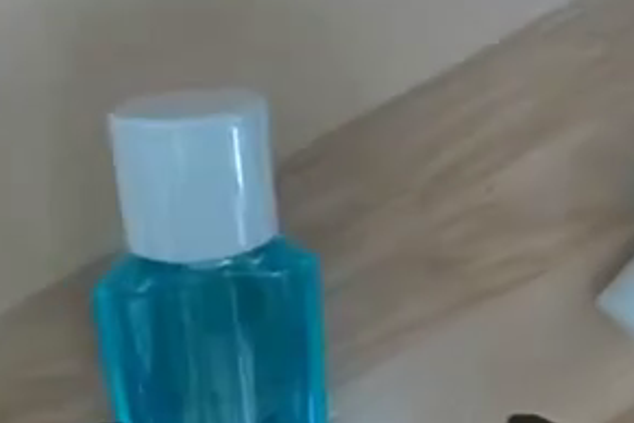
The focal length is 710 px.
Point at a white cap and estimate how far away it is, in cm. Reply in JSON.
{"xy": [190, 136], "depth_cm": 9.4}
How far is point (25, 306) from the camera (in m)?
0.120
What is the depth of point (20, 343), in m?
0.123
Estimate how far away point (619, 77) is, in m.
0.126
